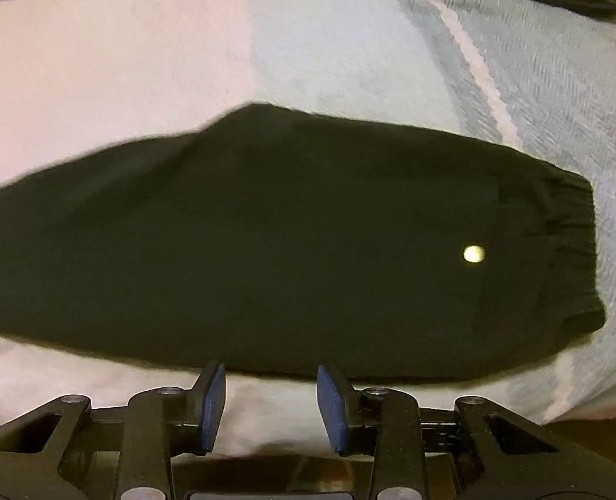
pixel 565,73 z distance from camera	0.454 meters
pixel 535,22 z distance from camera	0.498 meters
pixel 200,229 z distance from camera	0.365 meters
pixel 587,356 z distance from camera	0.323 meters
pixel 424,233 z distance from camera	0.357 meters
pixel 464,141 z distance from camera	0.377 meters
